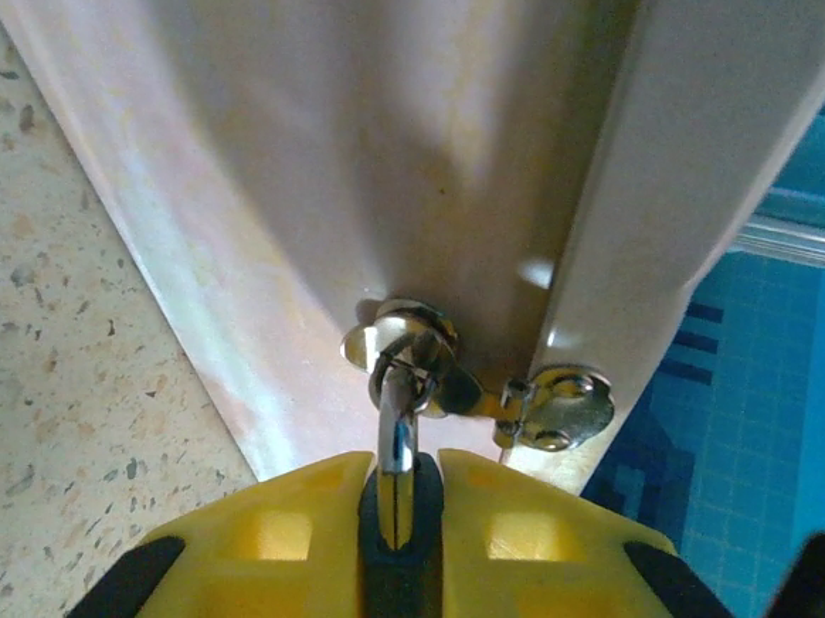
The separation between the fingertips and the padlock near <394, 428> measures 26 millimeters.
